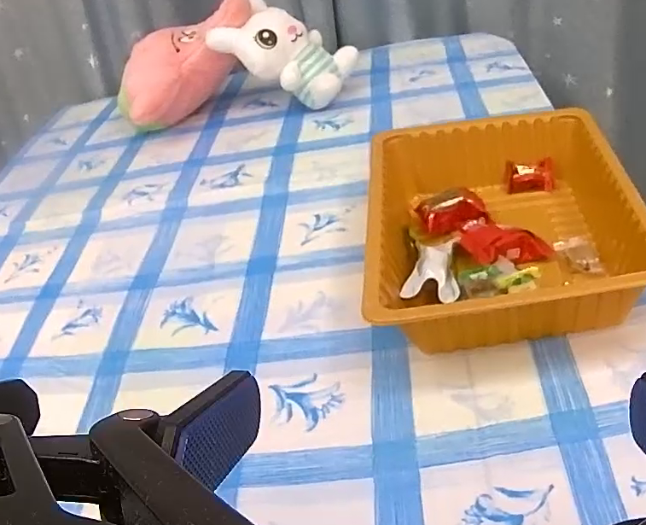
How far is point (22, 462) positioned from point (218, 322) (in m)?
0.468

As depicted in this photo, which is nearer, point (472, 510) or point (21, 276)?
point (472, 510)

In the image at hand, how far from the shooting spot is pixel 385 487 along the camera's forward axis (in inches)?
14.93

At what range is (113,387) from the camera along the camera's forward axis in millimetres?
503

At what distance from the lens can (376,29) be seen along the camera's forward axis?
1014mm

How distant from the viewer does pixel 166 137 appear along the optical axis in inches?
34.54

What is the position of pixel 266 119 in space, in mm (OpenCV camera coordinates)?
(-79, -191, 852)

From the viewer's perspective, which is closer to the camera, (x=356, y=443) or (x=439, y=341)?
(x=356, y=443)

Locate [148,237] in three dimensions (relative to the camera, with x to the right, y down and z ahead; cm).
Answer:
(-18.9, -2.5, 67.3)

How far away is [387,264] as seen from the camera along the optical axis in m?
0.469

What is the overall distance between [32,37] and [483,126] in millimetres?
894

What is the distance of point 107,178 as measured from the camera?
2.657 ft

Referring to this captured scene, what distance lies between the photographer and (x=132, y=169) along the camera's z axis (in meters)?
0.813

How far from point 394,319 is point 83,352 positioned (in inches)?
11.88

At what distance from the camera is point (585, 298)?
15.17 inches

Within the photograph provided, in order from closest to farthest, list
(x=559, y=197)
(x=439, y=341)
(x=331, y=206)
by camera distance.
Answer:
(x=439, y=341), (x=559, y=197), (x=331, y=206)

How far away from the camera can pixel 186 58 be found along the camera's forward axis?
2.730 ft

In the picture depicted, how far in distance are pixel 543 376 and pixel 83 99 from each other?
1006 mm

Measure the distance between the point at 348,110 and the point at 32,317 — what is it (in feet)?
1.530

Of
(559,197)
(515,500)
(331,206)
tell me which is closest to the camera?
(515,500)

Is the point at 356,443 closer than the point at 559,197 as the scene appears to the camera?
Yes

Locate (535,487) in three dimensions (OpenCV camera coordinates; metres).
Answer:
(0.122, 0.136, 0.352)

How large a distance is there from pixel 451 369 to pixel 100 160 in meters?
0.618
